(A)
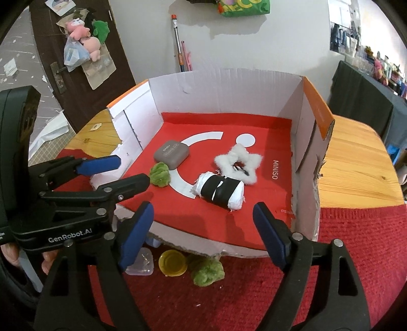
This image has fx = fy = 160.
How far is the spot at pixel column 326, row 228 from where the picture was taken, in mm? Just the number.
131
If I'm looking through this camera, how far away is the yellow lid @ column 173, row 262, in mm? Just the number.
141
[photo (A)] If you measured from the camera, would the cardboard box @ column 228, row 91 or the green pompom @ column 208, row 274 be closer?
green pompom
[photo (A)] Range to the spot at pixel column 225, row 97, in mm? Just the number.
248
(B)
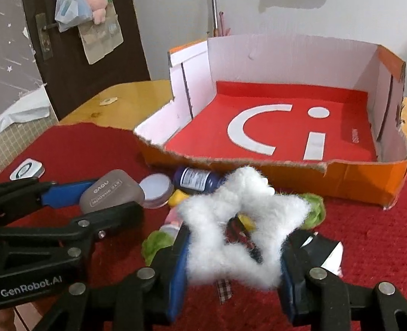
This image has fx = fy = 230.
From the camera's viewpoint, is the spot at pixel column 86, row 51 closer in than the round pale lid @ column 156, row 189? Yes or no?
No.
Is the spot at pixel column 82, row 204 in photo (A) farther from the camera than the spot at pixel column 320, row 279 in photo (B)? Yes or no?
Yes.
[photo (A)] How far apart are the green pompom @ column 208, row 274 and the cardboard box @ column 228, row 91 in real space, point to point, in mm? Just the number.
252
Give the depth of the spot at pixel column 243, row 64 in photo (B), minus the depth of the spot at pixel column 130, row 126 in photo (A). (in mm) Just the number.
102
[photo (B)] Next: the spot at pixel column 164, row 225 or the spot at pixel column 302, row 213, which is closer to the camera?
spot at pixel column 302, row 213
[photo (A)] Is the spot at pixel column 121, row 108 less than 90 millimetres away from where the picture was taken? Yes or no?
No.
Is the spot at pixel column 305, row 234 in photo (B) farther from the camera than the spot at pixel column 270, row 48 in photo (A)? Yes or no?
No.
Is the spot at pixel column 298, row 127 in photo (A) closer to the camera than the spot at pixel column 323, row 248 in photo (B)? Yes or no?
No.
